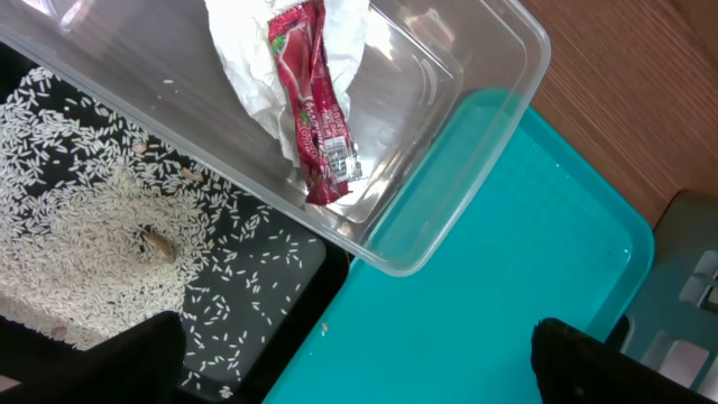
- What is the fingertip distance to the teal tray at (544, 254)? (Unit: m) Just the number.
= 0.346
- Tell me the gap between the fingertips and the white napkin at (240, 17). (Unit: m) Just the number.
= 0.225
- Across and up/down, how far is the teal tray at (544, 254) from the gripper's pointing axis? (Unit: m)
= right by 0.193, down by 0.144
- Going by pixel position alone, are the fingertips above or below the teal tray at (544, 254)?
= below
